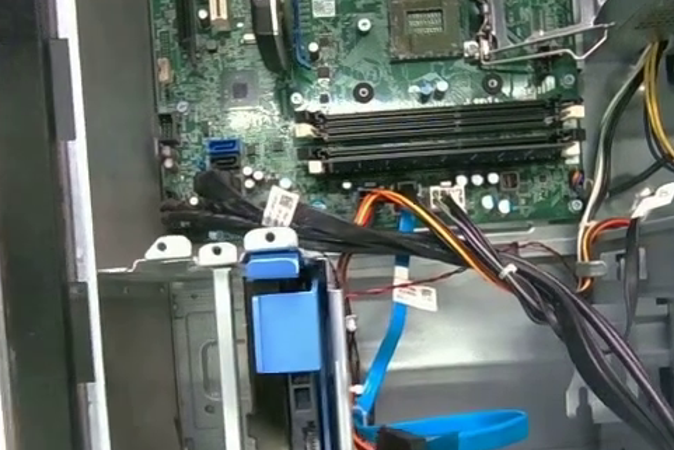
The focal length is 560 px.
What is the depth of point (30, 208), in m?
0.17
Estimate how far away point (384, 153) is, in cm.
31.2
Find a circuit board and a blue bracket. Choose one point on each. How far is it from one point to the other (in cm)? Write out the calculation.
Circuit board: at (380, 34), depth ≈ 32.2 cm
Blue bracket: at (457, 438), depth ≈ 16.6 cm
Gap in the image plane ≈ 19.6 cm
Depth gap = 32.2 - 16.6 = 15.6 cm
Straight-line distance = √(gap in the image plane² + depth gap²) = √(19.6² + 15.6²) = 25.1 cm
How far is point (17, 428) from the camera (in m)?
0.17
